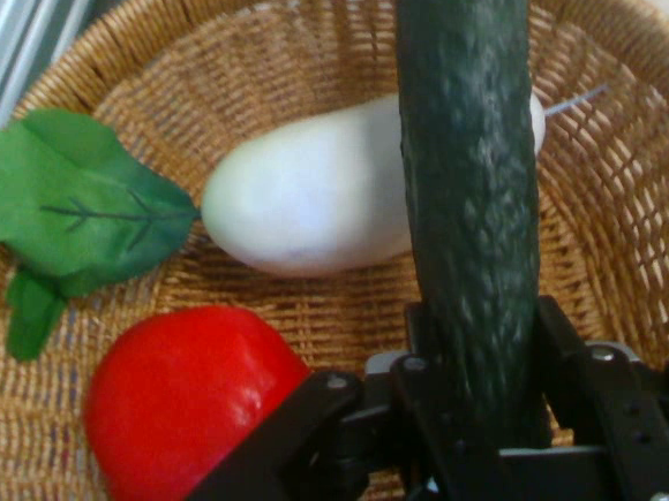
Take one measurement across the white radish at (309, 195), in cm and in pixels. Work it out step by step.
True size ≈ 5.5 cm
Edge pixels: (290, 124), (331, 272)
Apparent size = √((331 − 290)² + (272 − 124)²) = 154 px
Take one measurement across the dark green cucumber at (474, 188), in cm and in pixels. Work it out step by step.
True size ≈ 3.1 cm
Edge pixels: (406, 192), (535, 186)
Apparent size = √((535 − 406)² + (192 − 186)²) = 129 px
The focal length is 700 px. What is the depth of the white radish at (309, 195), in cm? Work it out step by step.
Distance = focal length × true size ÷ apparent size = 700 × 5.5 ÷ 154 = 25.0 cm
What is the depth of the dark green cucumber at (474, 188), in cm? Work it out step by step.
Distance = focal length × true size ÷ apparent size = 700 × 3.1 ÷ 129 = 16.8 cm
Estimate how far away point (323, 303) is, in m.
0.28
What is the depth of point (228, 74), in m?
0.28
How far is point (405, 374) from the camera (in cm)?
12.9
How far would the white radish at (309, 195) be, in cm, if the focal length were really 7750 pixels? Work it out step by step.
Distance = focal length × true size ÷ apparent size = 7750 × 5.5 ÷ 154 = 276.8 cm
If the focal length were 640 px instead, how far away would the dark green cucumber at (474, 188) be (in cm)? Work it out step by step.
Distance = focal length × true size ÷ apparent size = 640 × 3.1 ÷ 129 = 15.4 cm
